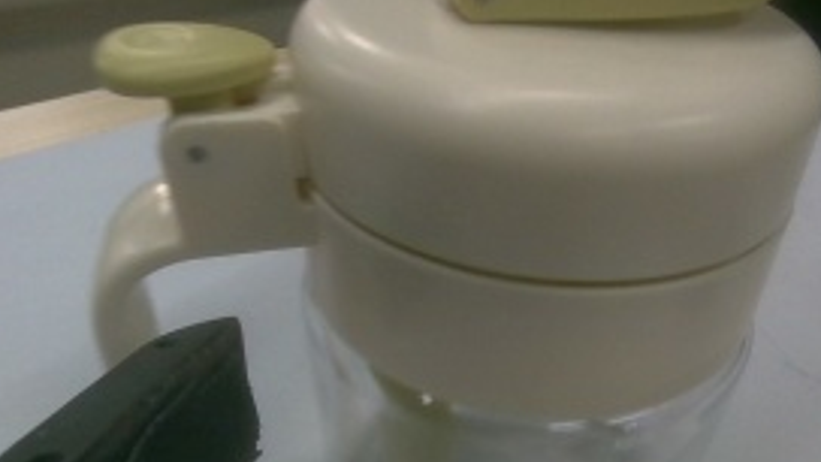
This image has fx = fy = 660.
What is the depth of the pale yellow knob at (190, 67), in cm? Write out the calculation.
True size ≈ 1.9 cm
Endpoints: (98, 67), (270, 67)
Size in pixels = 270 - 98 = 172 px
Distance from the camera = focal length · true size / size in pixels = 660 · 1.9 / 172 = 7.3 cm
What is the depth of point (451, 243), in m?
0.07
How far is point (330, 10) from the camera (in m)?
0.08
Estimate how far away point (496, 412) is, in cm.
8.5
